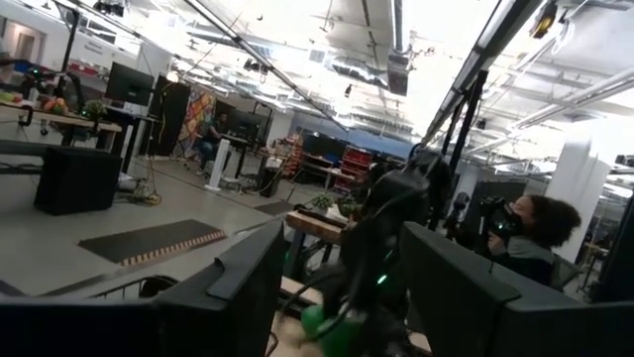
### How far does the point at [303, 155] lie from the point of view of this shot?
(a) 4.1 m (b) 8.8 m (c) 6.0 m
c

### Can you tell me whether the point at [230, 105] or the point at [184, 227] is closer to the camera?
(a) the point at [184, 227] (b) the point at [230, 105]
a

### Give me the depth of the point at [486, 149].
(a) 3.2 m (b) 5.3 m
b

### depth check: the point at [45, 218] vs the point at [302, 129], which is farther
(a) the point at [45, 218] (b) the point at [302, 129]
b

